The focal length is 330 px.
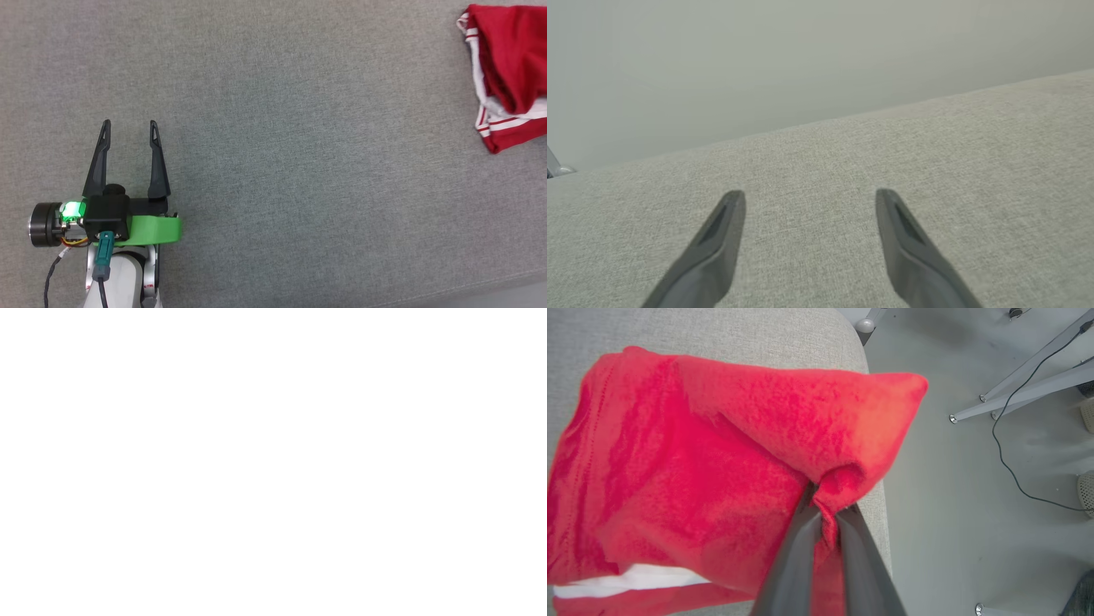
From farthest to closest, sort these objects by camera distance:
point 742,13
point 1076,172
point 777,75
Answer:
point 777,75 > point 742,13 > point 1076,172

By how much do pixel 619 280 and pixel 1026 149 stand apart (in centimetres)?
27.3

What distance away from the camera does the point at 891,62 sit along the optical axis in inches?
21.22

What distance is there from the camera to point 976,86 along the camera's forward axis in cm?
57.6

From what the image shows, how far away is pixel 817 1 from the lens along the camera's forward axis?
0.48m

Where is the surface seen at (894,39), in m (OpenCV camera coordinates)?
(0.112, -0.174, 0.520)

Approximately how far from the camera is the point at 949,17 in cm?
51.1

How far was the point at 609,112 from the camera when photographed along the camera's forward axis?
20.91 inches

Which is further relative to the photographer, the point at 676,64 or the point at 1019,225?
the point at 676,64

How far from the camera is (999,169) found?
0.22 meters

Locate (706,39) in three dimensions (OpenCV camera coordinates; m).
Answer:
(-0.169, -0.171, 0.488)

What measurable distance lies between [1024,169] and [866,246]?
0.12 metres

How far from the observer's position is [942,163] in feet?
0.76

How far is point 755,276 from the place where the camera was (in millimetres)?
165

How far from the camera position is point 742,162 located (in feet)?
0.90

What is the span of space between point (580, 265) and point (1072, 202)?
0.951 ft

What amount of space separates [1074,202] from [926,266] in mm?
159

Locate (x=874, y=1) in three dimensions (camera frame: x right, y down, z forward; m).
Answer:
(0.076, -0.217, 0.488)

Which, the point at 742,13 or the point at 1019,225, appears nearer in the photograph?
the point at 1019,225

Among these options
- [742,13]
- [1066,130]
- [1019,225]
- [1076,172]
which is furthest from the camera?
[742,13]

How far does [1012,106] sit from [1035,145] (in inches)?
3.05

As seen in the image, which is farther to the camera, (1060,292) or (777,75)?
(777,75)

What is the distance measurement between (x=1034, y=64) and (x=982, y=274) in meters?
0.54
